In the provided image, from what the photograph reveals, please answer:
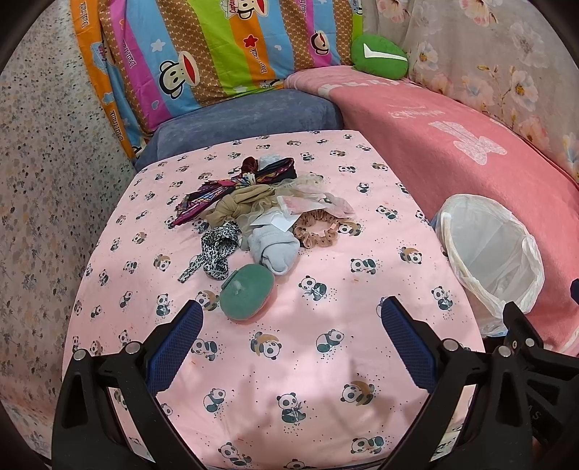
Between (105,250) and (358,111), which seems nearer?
(105,250)

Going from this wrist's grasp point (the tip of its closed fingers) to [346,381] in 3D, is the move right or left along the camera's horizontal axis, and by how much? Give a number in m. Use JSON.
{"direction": "right", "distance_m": 0.060}

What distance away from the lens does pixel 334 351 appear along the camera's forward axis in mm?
221

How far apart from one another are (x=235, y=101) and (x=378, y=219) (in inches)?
36.98

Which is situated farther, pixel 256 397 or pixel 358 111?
pixel 358 111

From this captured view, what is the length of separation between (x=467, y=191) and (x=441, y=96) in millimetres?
764

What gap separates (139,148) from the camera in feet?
2.791

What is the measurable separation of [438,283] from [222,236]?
1.035ft

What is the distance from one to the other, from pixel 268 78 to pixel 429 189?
931 mm

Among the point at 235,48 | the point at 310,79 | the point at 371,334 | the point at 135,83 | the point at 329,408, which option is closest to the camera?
the point at 329,408

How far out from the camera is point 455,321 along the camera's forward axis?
21.5 centimetres

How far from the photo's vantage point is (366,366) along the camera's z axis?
0.204 metres

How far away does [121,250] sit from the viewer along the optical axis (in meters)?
0.349

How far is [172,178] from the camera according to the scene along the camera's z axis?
1.606ft

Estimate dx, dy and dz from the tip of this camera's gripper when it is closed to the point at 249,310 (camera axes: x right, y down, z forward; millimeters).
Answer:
(-46, 50, 105)

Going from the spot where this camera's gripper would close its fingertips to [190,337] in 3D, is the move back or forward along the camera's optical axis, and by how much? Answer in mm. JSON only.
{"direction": "back", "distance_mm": 37}

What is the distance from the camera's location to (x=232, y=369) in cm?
21.4

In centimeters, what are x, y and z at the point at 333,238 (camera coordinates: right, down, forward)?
(6.0, 0.4, 30.9)

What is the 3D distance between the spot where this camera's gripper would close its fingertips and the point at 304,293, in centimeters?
14.8

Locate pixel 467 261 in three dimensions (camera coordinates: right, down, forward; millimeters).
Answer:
(444, 68, 425)

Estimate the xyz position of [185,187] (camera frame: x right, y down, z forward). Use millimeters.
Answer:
(-232, -105, 449)

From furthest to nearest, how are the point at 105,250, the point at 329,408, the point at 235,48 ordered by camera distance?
the point at 235,48
the point at 105,250
the point at 329,408

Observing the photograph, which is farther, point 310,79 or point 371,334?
point 310,79

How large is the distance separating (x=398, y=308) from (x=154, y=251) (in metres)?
0.379

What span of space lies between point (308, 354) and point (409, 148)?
581 millimetres

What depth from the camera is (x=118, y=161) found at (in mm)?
650

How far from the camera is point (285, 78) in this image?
98.7 centimetres
